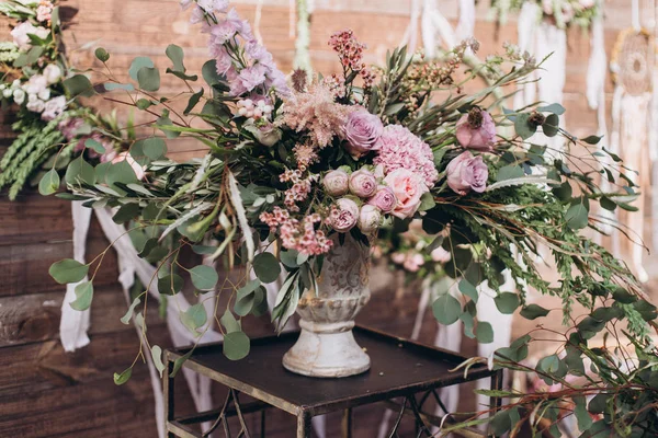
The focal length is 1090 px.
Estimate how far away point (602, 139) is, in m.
2.583
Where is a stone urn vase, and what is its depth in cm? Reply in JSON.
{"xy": [333, 315], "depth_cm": 173.7}
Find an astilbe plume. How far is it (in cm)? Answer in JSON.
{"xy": [316, 114], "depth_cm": 158.8}
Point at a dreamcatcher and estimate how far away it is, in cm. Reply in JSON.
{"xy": [632, 134], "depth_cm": 266.4}
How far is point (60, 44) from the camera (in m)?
1.910
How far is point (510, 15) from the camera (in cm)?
244.7
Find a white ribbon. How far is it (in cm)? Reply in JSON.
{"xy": [68, 313], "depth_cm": 193.0}
